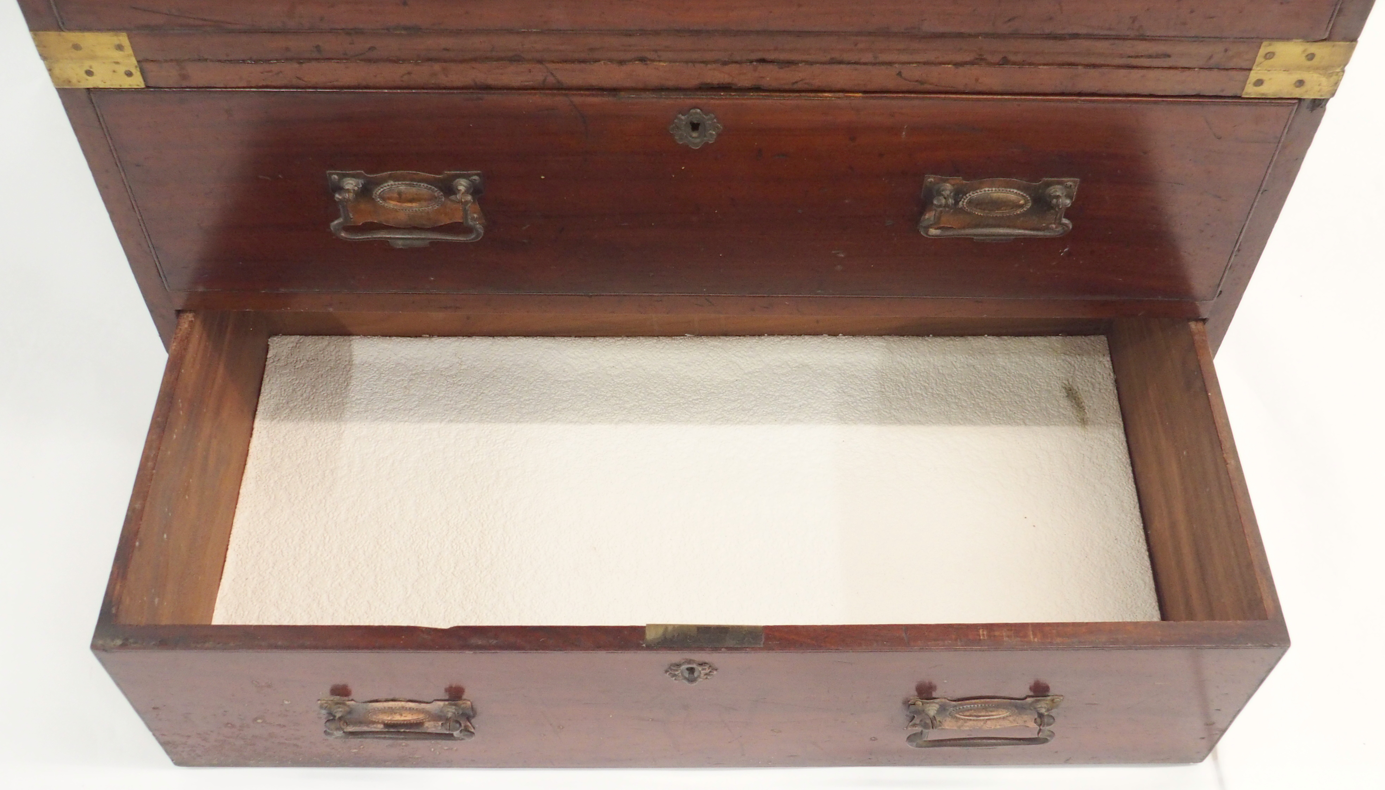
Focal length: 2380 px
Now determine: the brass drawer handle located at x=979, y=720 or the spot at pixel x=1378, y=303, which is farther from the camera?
I think the spot at pixel x=1378, y=303.
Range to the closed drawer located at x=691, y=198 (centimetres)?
Somewhere near 170.0cm.
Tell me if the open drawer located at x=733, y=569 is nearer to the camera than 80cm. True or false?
False.
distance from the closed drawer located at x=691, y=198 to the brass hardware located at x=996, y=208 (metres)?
The distance is about 0.217m.
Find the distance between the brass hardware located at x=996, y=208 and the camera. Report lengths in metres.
About 1.695m from the camera.
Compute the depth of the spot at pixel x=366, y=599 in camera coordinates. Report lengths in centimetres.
Around 182.7cm.
